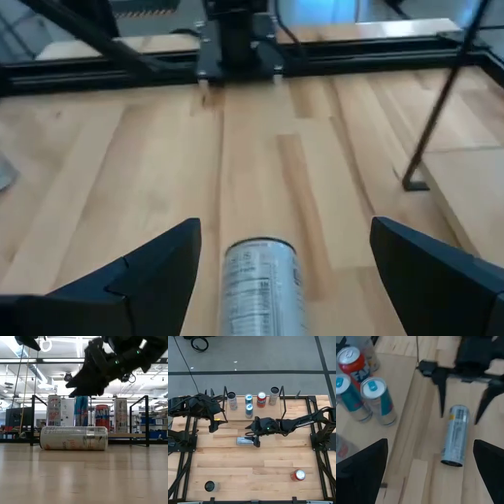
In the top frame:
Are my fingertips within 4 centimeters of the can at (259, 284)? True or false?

false

